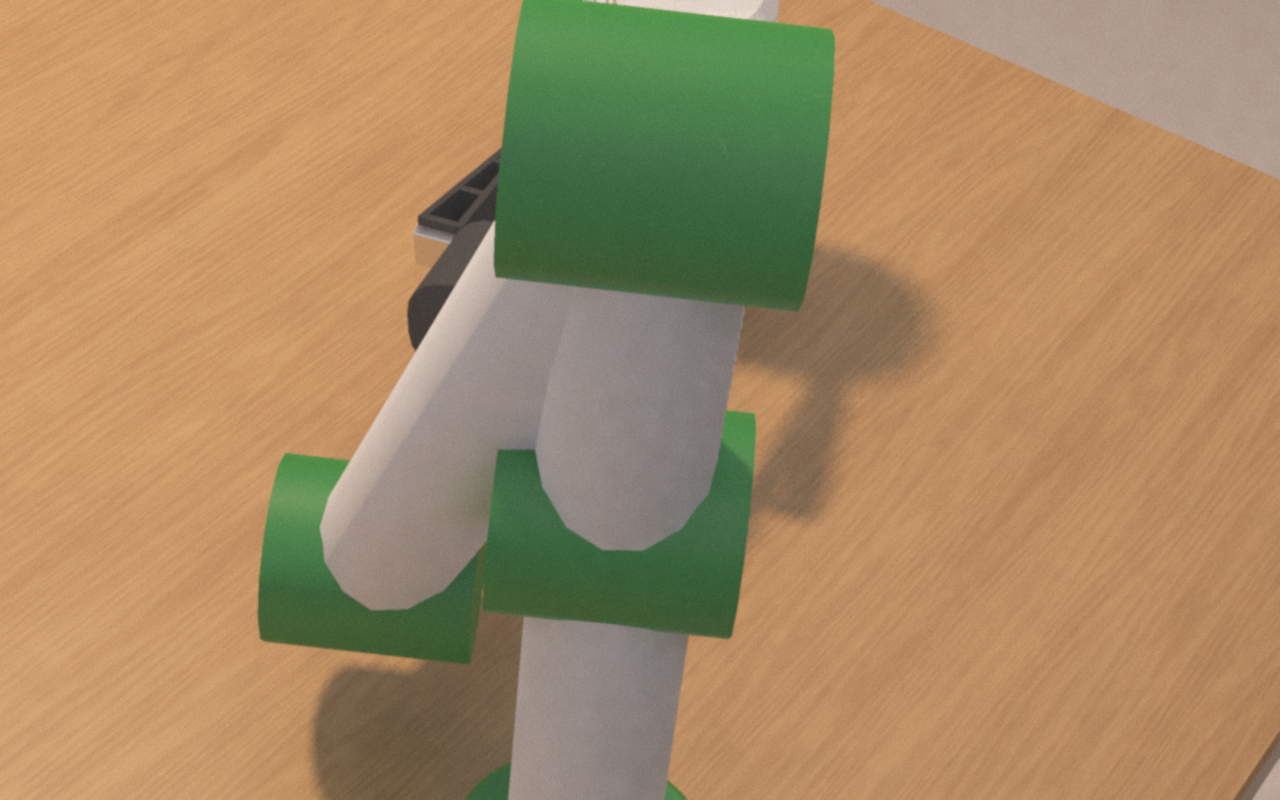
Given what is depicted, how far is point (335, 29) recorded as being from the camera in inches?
48.74

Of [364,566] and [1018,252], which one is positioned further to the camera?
[1018,252]

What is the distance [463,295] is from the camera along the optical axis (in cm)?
65.5

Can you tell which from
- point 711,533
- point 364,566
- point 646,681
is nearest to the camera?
point 711,533

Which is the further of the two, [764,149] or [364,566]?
[364,566]

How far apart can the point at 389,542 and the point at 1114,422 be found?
0.407 m

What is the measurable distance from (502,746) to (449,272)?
0.602 ft

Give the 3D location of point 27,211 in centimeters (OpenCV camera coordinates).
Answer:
(-27.7, -8.5, 110.6)

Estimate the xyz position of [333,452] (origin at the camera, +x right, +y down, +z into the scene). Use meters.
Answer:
(-0.126, 0.022, 1.007)

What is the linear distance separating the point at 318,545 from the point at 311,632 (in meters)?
0.034

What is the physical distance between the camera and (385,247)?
3.642 ft

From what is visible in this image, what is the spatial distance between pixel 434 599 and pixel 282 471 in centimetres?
7.0

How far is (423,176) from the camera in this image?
3.782 ft

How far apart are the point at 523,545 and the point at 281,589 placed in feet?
0.553

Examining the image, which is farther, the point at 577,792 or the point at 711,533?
the point at 577,792

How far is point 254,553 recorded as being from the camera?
96.0 centimetres

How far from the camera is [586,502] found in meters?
0.673

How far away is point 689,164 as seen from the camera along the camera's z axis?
1.802 ft

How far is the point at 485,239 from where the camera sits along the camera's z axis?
64.6cm

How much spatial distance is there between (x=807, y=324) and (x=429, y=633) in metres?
0.319

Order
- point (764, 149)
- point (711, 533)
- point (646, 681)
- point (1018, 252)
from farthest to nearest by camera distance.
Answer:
point (1018, 252)
point (646, 681)
point (711, 533)
point (764, 149)

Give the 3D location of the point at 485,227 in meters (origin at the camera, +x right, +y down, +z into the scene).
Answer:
(-0.061, -0.068, 0.963)

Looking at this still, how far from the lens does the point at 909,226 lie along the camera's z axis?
115.8 centimetres
